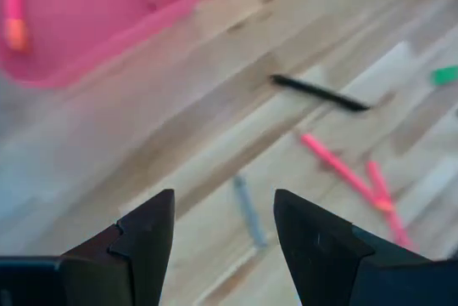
Which side would I find the grey-blue stick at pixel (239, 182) on relative to my fingers, left or right?
Right
If the hand keeps moving straight where it points, how far until the fingertips are level with the grey-blue stick?
~0.177 m
